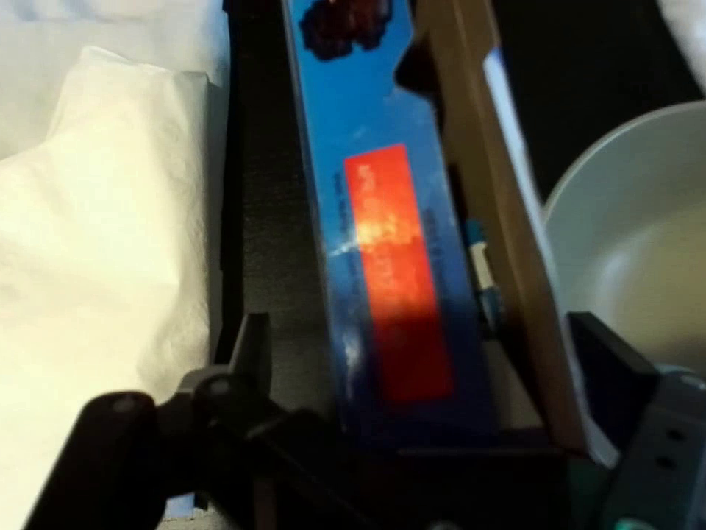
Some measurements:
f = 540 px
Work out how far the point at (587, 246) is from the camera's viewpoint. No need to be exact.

Roughly 0.23 metres from the viewpoint.

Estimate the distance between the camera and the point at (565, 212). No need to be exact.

Roughly 0.22 metres from the viewpoint.

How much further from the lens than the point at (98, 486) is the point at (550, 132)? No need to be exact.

By about 0.20 metres.

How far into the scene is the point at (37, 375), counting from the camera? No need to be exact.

It's 0.20 metres away.

